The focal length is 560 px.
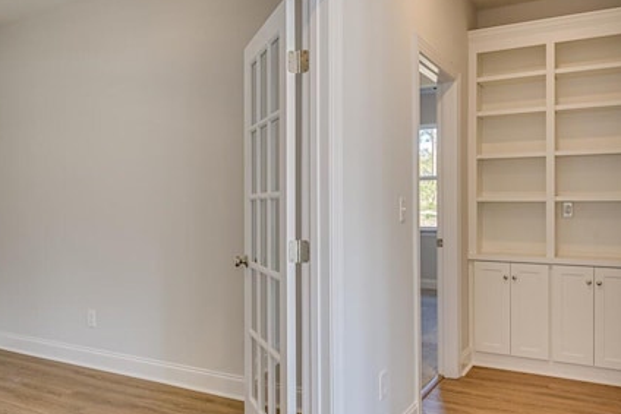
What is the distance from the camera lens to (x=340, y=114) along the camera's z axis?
218 cm

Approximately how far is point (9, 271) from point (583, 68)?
15.2ft

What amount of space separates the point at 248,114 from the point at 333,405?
1419 millimetres

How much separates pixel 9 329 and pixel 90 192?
1.47 m

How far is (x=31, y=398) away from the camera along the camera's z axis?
338 centimetres

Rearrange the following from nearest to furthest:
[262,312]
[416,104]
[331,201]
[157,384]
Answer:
[331,201]
[262,312]
[416,104]
[157,384]

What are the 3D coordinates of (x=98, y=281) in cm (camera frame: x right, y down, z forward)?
(-153, 54, 398)

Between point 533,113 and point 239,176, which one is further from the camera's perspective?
point 533,113

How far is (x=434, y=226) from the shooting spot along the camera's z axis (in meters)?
7.92

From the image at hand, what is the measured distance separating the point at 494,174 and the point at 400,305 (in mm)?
1905

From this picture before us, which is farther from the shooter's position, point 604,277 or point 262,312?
point 604,277

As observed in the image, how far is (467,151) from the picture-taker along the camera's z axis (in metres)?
4.16

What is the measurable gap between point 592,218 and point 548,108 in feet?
2.82

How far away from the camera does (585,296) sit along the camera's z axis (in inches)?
152

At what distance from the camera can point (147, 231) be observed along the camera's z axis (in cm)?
375

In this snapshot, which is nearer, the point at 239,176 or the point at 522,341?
the point at 239,176

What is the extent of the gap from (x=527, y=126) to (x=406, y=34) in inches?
69.9

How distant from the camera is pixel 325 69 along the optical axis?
82.8 inches

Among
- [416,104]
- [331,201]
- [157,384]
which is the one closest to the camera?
[331,201]

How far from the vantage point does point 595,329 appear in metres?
3.83

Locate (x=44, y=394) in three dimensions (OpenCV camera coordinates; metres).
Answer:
(-1.67, 1.18, 3.45)

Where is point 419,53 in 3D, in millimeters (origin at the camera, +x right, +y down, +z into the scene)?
(613, -868, 3156)

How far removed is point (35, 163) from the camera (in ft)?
14.1
